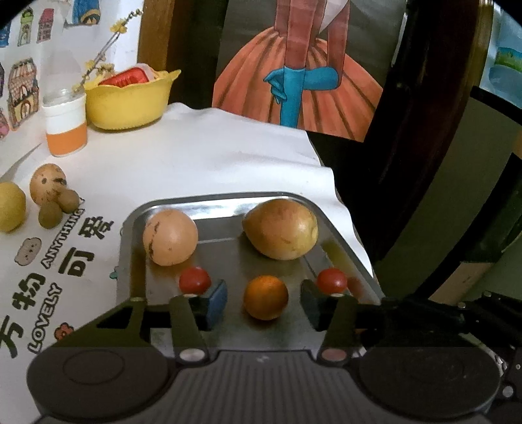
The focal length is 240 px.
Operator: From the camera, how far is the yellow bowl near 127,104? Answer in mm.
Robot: approximately 331 millimetres
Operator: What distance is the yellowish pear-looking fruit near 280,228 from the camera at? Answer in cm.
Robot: approximately 18.8 centimetres
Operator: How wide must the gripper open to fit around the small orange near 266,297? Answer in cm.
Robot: approximately 3.2 centimetres
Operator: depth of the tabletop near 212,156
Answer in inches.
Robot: approximately 14.0 inches
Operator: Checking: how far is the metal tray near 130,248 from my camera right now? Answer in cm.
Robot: approximately 18.3 centimetres
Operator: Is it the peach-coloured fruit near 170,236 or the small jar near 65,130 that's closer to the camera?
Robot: the peach-coloured fruit
